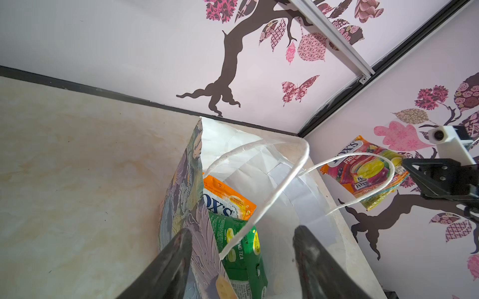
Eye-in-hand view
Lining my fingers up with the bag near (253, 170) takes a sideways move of 0.024 meters right.
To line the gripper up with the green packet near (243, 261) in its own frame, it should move 0.003 meters right and 0.127 meters down.
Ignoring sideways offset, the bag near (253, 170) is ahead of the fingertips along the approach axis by 0.196 meters.
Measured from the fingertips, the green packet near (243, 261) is 0.141 meters away.
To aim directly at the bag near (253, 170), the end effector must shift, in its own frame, down.
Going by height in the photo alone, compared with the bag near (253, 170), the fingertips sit lower.
